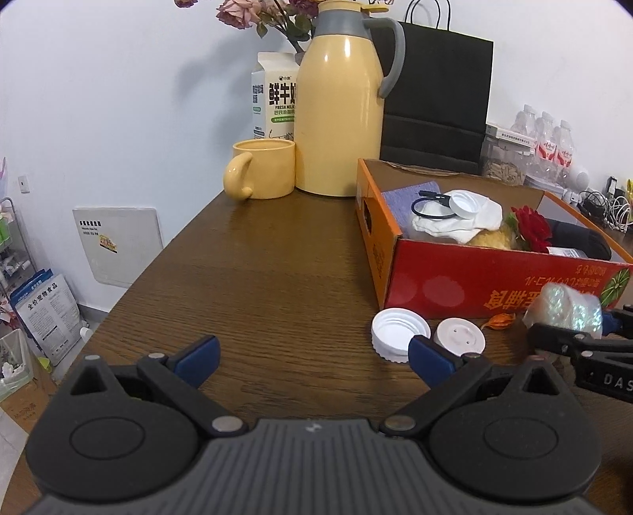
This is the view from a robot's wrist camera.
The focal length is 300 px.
Between the wooden table located at column 257, row 285 and the box located at column 474, row 285, the nearer to the camera turns out to be the box.
Between the yellow thermos located at column 340, row 106 and the white screw cap located at column 400, row 332, the nearer to the camera turns out to be the white screw cap.
The spot at column 508, row 184 and the white round lid located at column 461, row 337 differ in depth, and the closer of them is the white round lid located at column 461, row 337.
From where the picture was taken, the small orange scrap located at column 500, row 319 is about 21 centimetres away.
